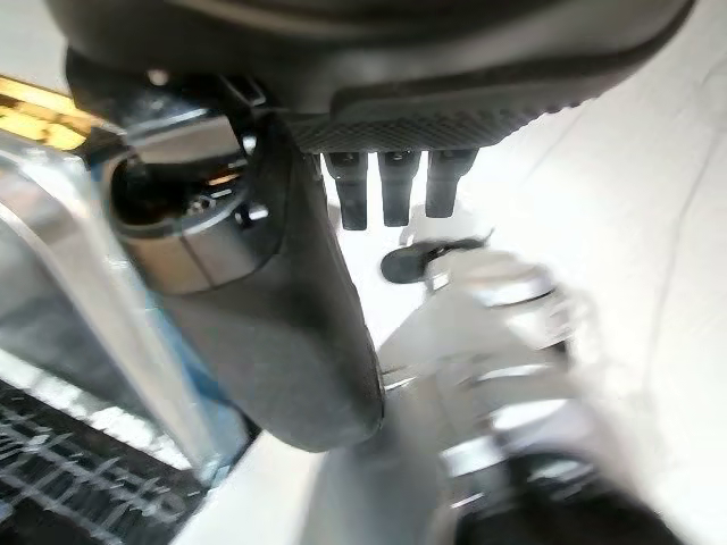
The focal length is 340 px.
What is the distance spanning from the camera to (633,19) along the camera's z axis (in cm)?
4.5

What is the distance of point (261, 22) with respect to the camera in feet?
0.136

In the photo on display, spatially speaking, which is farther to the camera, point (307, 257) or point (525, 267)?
point (525, 267)

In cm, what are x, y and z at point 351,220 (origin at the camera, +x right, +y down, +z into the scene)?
(-0.5, -2.9, 15.5)

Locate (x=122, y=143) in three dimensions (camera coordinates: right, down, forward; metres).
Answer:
(-0.148, -0.087, 0.212)

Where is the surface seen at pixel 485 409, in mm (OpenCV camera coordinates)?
(55, 56, 153)

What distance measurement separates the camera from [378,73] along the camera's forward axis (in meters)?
0.048

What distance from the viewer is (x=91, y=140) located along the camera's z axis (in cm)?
22.2

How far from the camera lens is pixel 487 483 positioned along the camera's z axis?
0.425 feet

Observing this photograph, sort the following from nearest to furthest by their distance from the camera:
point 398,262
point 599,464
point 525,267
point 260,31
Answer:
point 260,31 < point 599,464 < point 525,267 < point 398,262

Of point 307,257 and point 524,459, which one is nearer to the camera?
point 307,257

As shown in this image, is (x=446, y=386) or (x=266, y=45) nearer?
(x=266, y=45)

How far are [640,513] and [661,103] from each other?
666 millimetres

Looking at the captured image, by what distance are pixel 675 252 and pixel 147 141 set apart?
733 mm

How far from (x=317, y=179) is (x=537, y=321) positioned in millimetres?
234

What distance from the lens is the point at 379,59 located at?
0.046 metres

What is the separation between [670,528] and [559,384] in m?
0.057

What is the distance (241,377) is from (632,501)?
0.135 meters

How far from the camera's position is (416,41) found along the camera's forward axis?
1.73 inches

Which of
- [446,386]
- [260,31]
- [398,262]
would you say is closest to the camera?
[260,31]

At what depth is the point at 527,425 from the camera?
0.460ft

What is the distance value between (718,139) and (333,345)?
73.9 centimetres

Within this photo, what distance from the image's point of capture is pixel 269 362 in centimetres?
6.8
